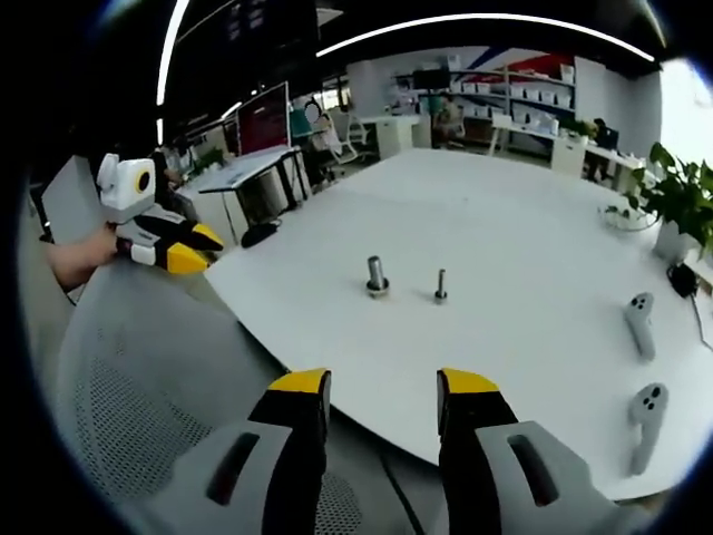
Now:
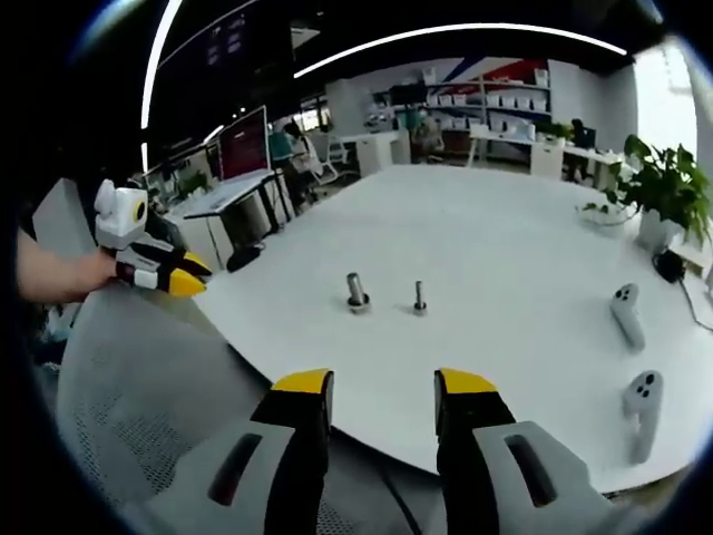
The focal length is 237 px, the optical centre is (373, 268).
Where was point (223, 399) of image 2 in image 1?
[232, 379]
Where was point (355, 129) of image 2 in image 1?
[376, 111]
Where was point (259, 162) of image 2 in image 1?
[278, 138]
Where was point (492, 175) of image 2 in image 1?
[514, 167]
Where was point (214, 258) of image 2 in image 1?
[228, 232]
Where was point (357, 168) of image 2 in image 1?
[376, 150]
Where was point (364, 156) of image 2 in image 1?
[384, 138]
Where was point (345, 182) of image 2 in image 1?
[364, 162]
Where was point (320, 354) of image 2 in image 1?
[334, 339]
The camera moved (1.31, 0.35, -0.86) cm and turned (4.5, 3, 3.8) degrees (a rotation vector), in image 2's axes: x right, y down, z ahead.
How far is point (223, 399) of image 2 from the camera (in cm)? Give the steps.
Same point in image 1: (232, 379)
Lens distortion: too large to triangulate
Depth ~ 26.9 cm
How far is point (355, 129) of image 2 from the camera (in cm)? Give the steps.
Same point in image 1: (376, 111)
Lens distortion: too large to triangulate
Depth ~ 508.5 cm
